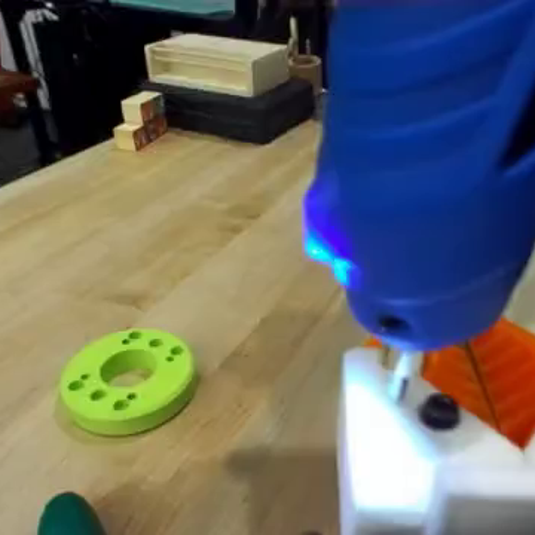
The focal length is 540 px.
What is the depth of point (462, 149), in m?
0.096
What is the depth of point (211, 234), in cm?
56.6
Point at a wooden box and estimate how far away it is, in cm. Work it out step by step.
Pixel: (225, 66)
Edges: (146, 56), (289, 74)
Apparent size = √((289 - 146)² + (74 - 56)²) = 144 px
Physical size ≈ 21.7 cm
Depth = focal length · physical size / apparent size = 540 · 21.7 / 144 = 81.4 cm
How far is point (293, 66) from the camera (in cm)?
86.9
